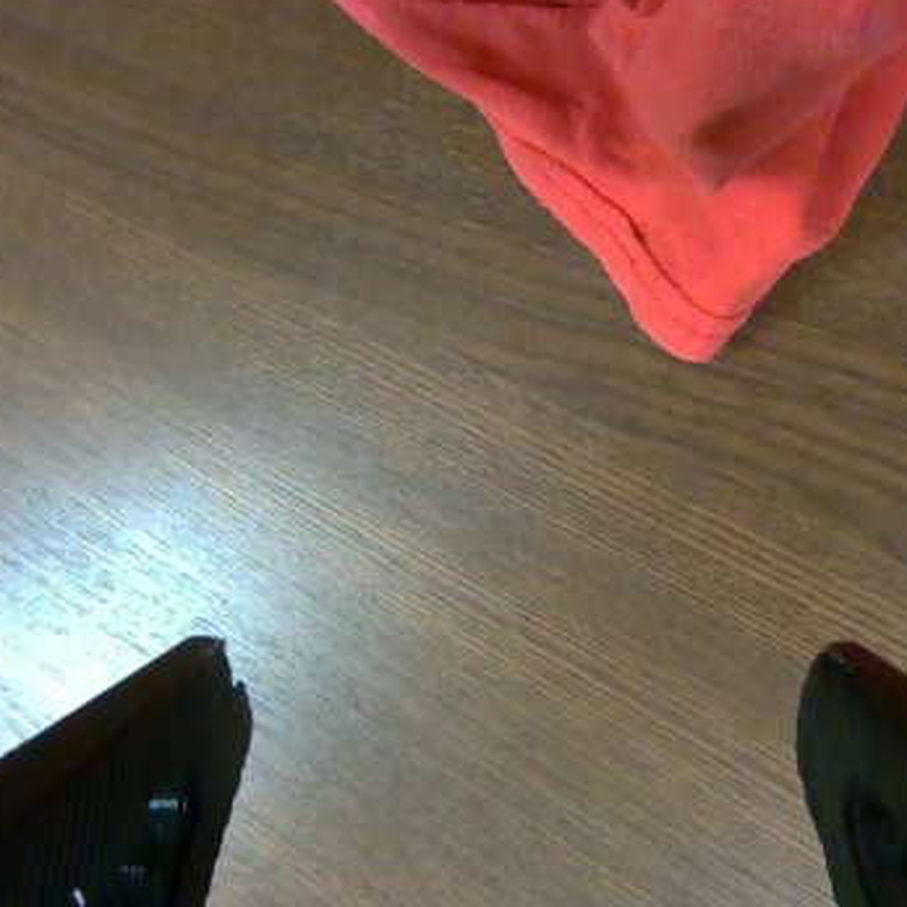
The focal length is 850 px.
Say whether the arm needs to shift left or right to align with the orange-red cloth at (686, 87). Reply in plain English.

The orange-red cloth at (686, 87) is positioned to the gripper's right.

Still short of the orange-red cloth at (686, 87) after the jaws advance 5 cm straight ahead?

Yes.

